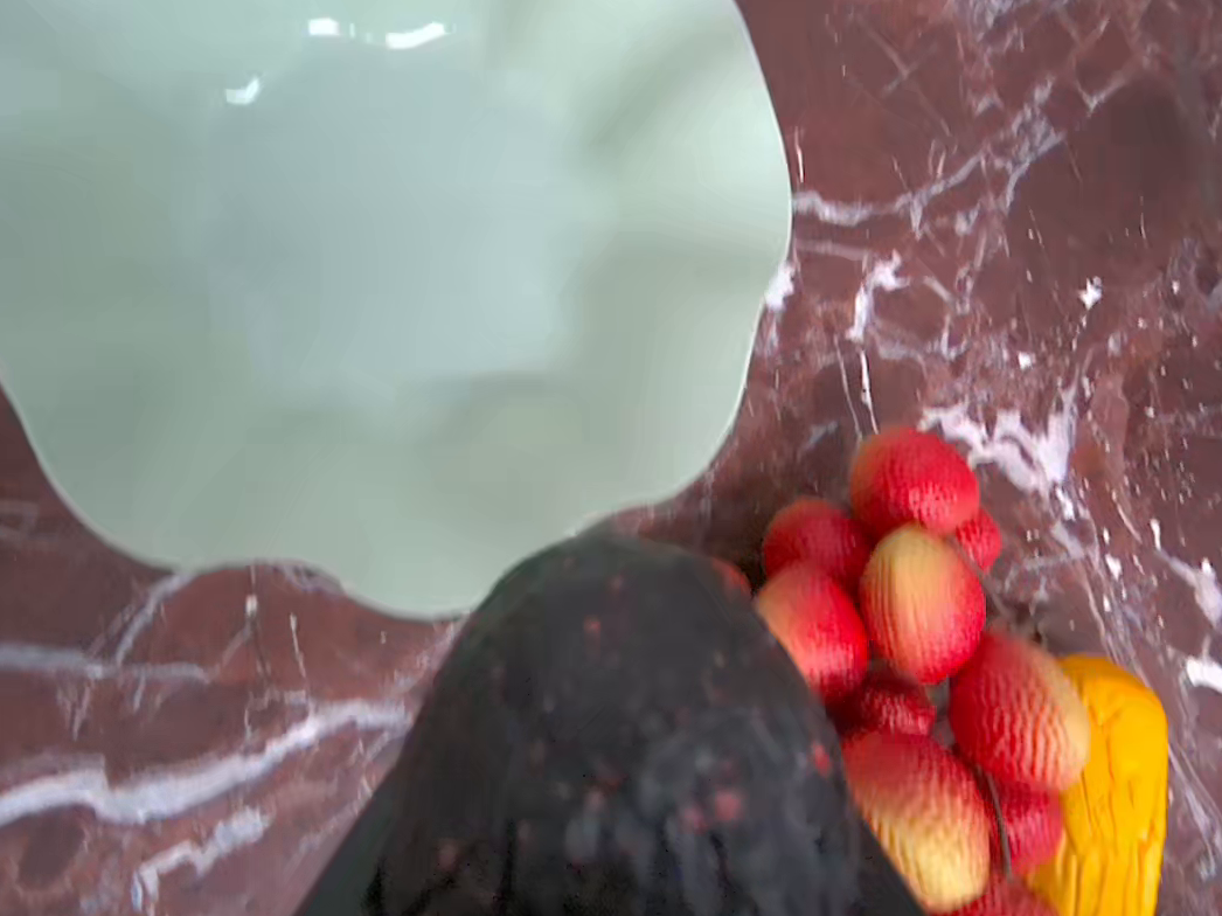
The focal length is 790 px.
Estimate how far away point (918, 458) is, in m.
0.252
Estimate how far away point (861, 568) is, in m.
0.251
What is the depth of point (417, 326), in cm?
26.1
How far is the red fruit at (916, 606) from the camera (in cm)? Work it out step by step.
Physical size: about 3.5 cm
Edge pixels: (874, 649), (963, 560)
Apparent size = sqrt((963 - 874)^2 + (649 - 560)^2) = 126 px
Depth = focal length * physical size / apparent size = 790 * 3.5 / 126 = 21.9 cm
